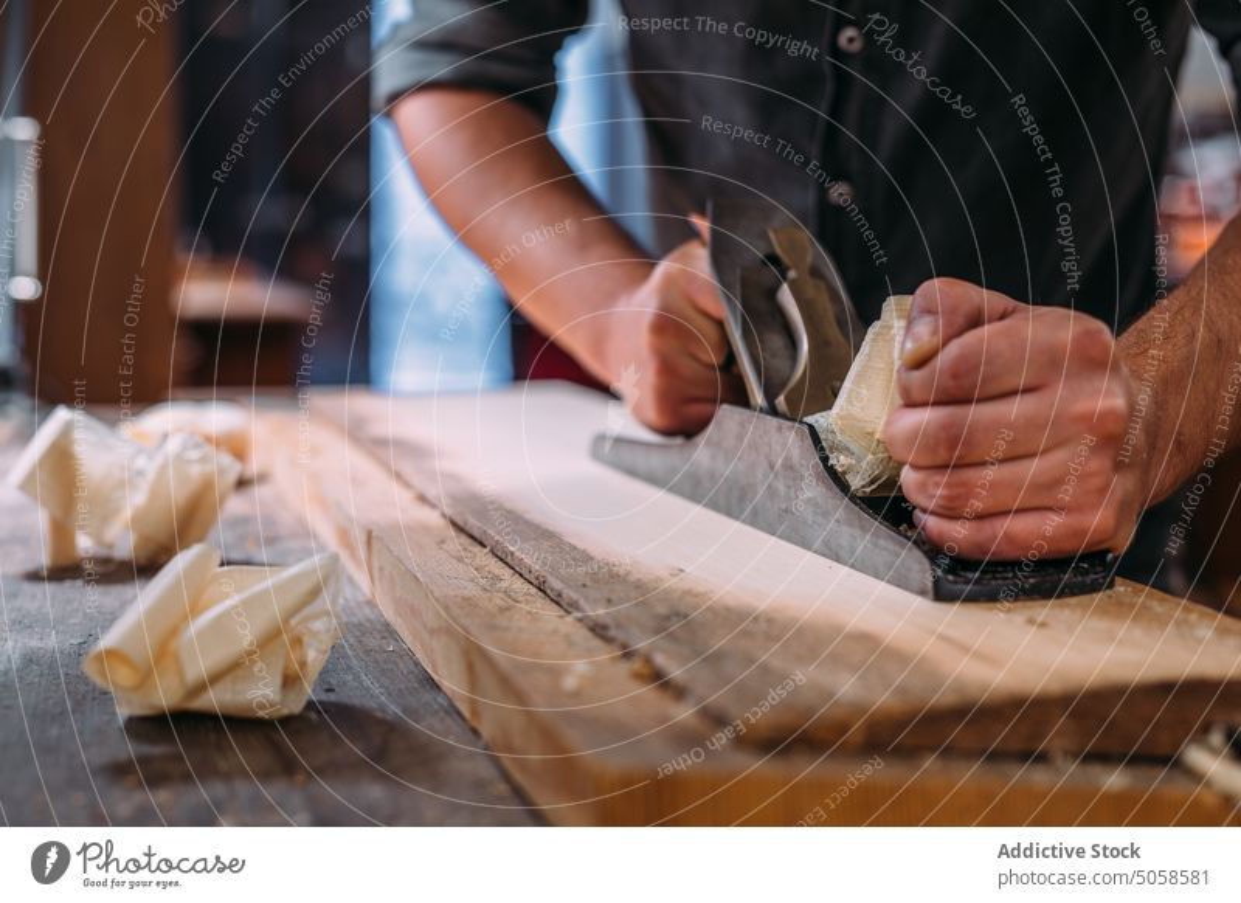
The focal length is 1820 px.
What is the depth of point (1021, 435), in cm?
67.8
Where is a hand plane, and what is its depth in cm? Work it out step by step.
Pixel: (791, 453)
Endpoints: (712, 207), (950, 598)
Span in pixels = √((950 - 712)² + (598 - 207)²) = 458 px
True span ≈ 20.0 cm
Distance from the camera = focal length × true span / span in pixels = 1820 × 20.0 / 458 = 79.5 cm
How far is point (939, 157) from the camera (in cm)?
103.8
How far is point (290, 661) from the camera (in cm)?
61.8
